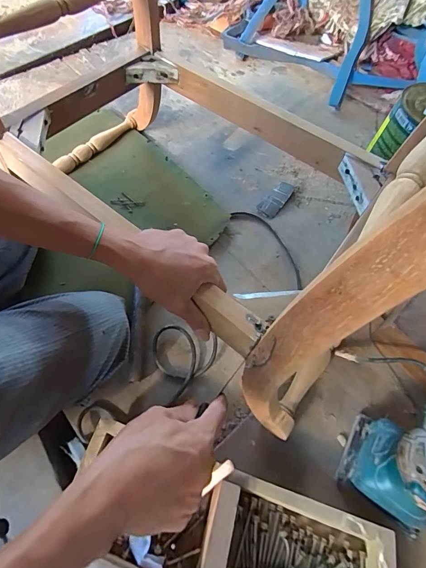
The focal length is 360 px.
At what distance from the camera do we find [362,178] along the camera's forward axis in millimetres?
524

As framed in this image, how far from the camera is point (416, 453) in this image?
459 millimetres

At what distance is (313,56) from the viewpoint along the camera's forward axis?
101.7cm

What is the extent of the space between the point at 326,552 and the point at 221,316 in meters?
0.33

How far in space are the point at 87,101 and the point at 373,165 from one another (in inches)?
19.30

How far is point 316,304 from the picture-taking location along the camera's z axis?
272 millimetres

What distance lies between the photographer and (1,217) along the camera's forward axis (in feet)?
0.97

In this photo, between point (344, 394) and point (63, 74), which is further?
point (63, 74)

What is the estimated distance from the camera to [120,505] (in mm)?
276

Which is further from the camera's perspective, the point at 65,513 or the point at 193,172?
the point at 193,172

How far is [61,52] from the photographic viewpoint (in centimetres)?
92.4

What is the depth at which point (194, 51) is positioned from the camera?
3.318 feet

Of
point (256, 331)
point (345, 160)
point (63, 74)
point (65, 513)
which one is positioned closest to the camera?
point (65, 513)

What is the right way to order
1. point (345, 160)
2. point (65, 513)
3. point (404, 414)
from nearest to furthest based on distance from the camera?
point (65, 513) → point (345, 160) → point (404, 414)

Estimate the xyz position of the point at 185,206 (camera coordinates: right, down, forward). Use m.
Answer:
(-0.059, -0.168, 0.729)

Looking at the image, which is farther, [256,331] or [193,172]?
[193,172]

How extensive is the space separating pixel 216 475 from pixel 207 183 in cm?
54.4

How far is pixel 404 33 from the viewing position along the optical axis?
96.2 cm

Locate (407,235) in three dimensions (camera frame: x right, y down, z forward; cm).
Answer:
(9.7, -2.6, 18.3)

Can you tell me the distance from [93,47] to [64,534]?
3.721ft

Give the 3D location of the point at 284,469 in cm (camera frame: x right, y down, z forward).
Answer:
(9.4, 24.3, 54.2)

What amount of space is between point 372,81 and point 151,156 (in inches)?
26.81

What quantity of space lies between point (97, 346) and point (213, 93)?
46.7 centimetres
